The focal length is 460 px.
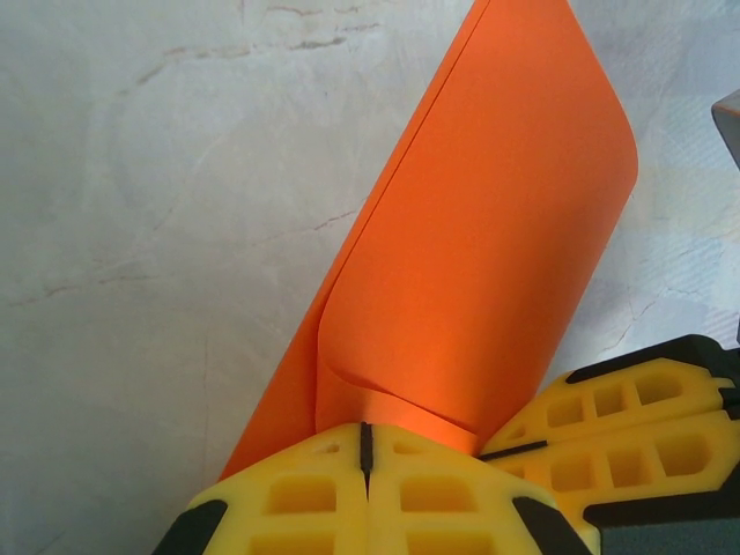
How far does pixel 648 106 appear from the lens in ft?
0.497

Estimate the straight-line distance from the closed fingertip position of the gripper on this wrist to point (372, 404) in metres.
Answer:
0.009

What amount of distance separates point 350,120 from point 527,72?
0.173 feet

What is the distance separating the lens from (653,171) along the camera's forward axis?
0.168m

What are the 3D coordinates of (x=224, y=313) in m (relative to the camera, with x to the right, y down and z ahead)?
(-0.021, 0.005, 0.068)

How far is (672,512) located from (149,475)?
9.3 cm

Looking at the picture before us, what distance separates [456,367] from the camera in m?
0.111

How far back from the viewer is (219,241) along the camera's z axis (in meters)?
0.065

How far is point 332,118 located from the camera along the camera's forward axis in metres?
0.073

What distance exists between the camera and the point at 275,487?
70 millimetres

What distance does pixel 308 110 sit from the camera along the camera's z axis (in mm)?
70

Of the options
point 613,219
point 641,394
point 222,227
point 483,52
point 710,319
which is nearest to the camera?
point 222,227

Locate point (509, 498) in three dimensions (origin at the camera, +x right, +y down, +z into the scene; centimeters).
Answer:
(2.0, 3.1, 6.3)

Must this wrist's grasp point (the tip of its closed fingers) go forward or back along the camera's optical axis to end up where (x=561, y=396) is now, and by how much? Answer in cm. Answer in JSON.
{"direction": "forward", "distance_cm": 3.6}

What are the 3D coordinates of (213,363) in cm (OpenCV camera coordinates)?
(-2.3, 1.3, 6.9)

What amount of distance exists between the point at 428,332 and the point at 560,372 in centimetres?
7.8

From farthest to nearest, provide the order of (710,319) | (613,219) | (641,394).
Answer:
(710,319)
(613,219)
(641,394)

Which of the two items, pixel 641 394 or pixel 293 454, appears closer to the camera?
pixel 293 454

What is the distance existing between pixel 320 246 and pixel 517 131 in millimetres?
59

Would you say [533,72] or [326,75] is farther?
[533,72]

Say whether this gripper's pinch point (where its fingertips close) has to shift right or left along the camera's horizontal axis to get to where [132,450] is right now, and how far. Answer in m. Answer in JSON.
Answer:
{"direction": "left", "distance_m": 0.034}

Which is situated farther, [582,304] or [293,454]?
[582,304]

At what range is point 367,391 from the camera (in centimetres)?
9.2

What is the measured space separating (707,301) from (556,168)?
0.223m

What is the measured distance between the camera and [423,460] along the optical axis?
74mm

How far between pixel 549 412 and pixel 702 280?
193mm

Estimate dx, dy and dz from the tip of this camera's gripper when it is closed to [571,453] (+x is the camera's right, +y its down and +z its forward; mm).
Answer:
(49, 7, 16)
